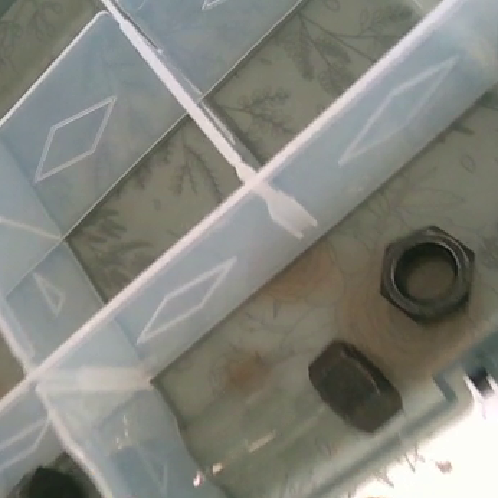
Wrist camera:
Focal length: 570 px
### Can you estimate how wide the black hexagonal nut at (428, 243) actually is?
~2.5 cm

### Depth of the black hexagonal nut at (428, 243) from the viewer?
~15.1 cm

